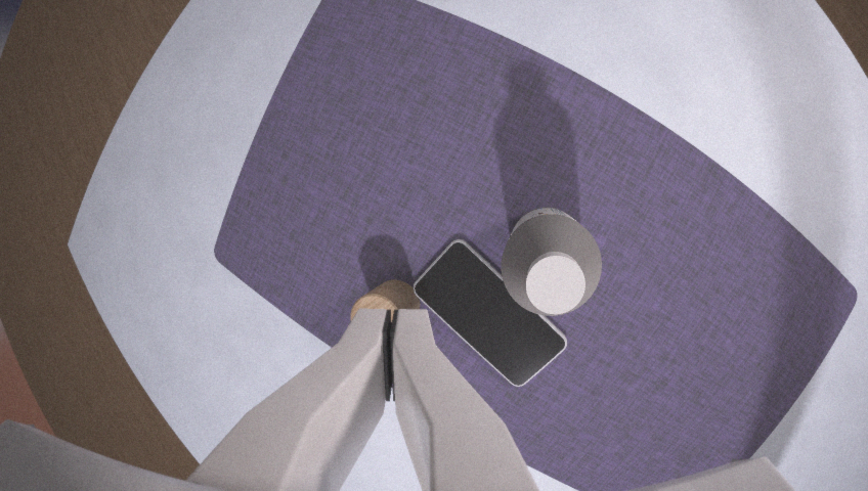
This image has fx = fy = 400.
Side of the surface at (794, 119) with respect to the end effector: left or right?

right

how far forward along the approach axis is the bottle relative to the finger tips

Looks like 2.8 inches.

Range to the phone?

The depth is 14.1 inches.

